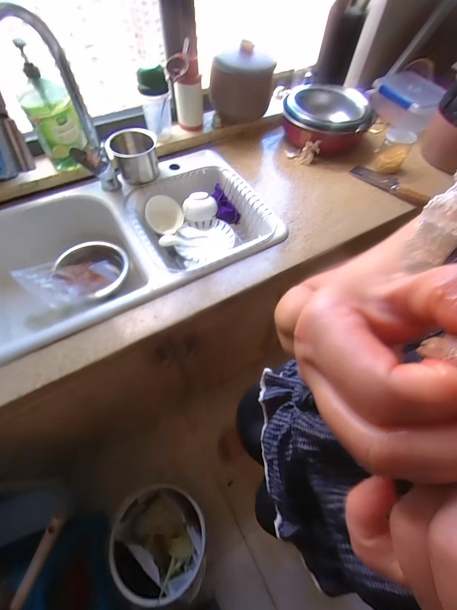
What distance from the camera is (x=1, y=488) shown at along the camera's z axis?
2.711 ft

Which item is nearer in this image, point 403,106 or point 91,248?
point 91,248

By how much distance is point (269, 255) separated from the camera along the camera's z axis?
703 mm

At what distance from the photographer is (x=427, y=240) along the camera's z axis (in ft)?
0.622

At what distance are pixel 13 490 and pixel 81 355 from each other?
698 mm

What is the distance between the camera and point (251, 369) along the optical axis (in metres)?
1.275

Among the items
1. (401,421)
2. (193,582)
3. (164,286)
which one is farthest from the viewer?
(193,582)

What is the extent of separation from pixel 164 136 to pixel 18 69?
38.4 cm

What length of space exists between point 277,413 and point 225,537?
1.121 metres

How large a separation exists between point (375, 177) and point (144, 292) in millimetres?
820

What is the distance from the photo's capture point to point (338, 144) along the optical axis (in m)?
0.904

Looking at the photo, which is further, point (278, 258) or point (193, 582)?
point (193, 582)

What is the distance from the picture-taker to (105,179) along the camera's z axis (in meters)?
0.733

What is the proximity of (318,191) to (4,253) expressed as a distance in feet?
3.141

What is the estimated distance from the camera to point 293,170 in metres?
0.921

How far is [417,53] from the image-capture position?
3.543ft

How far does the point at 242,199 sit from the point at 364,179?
409 mm

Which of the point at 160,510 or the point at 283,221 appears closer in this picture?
the point at 283,221

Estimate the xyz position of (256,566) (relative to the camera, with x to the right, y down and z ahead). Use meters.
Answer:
(0.111, 1.053, 1.081)

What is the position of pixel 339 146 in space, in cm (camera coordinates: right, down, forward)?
(37.3, -53.3, 91.2)

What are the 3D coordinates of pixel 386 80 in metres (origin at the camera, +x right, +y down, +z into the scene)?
(0.626, -0.887, 1.071)

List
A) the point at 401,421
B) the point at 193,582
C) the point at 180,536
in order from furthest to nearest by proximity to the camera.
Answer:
the point at 180,536, the point at 193,582, the point at 401,421

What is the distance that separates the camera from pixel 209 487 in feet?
4.304
